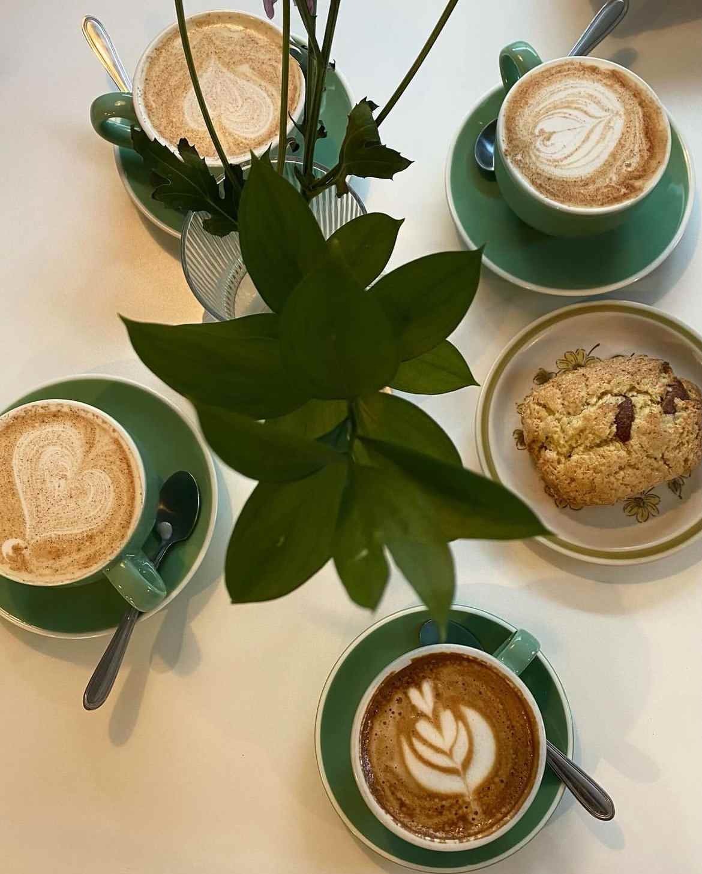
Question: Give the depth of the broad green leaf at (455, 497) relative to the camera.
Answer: Approximately 44.0 cm.

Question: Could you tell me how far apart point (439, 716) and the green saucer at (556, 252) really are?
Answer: Approximately 27.5 cm.

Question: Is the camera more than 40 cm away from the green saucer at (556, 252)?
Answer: Yes.

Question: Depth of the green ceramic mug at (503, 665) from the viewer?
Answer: Approximately 63.3 cm.

